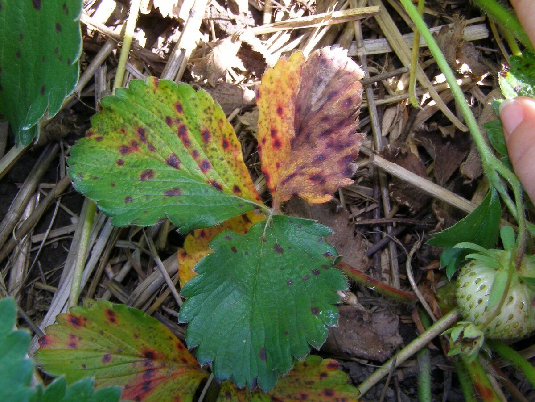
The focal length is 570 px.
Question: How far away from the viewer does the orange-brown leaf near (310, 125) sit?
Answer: 17.0 cm.

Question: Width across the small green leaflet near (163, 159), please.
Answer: 4.4 cm.

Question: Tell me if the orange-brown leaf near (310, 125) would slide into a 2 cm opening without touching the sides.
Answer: No.

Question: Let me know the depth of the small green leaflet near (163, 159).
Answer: 17.4 cm.

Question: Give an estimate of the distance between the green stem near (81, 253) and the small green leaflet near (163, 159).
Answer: 4.2 cm.

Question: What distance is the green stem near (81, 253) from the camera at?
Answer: 18.4 cm.

